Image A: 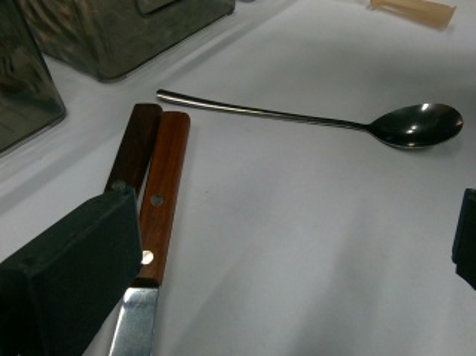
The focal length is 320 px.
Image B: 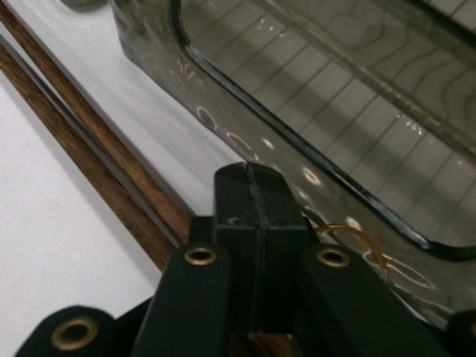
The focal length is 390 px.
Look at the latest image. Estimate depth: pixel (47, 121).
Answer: Roughly 0.123 metres
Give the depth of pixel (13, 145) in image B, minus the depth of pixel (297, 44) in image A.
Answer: -0.145 metres
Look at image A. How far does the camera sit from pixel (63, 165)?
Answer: Roughly 0.173 metres
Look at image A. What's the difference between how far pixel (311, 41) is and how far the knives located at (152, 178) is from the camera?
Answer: Roughly 0.111 metres
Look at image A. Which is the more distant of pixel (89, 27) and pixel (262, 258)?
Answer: Pixel (89, 27)
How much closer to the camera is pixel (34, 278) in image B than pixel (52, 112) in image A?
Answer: 0.082 metres
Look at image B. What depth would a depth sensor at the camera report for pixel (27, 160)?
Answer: Roughly 0.117 metres
